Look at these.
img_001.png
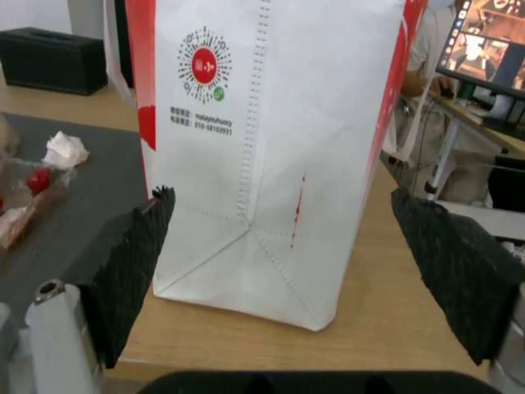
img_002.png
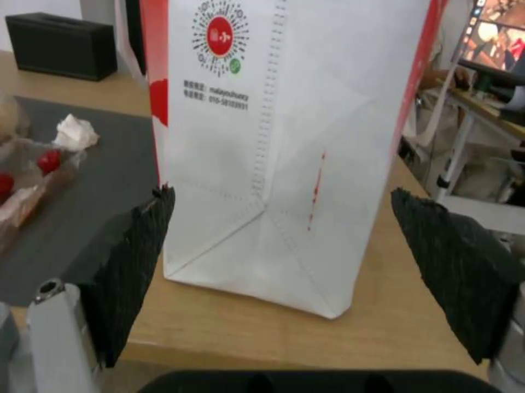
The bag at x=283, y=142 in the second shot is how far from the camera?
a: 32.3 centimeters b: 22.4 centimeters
b
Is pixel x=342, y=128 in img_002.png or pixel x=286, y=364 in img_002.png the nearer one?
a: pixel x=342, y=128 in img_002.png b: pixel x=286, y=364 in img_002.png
a
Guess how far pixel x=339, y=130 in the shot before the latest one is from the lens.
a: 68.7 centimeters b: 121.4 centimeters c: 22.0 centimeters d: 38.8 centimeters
c
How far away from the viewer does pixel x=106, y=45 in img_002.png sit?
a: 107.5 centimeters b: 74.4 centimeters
b
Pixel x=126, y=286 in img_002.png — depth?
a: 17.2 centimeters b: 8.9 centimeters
b
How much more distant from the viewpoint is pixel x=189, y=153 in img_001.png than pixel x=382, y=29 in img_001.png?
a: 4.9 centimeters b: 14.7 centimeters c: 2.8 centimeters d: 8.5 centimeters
a
